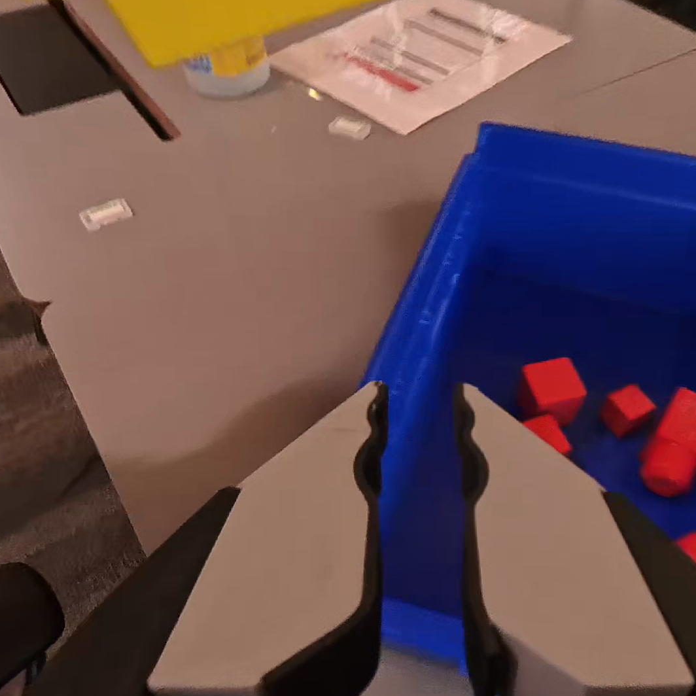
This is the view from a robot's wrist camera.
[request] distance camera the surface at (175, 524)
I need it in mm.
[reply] 295
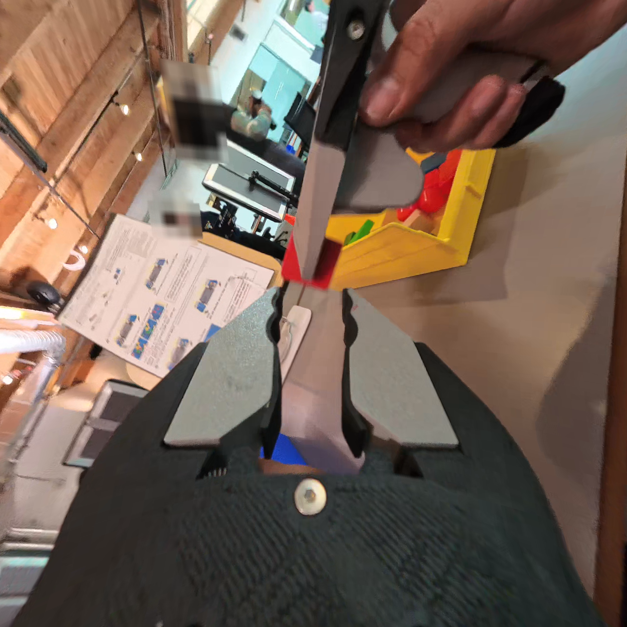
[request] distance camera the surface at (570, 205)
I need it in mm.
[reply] 205
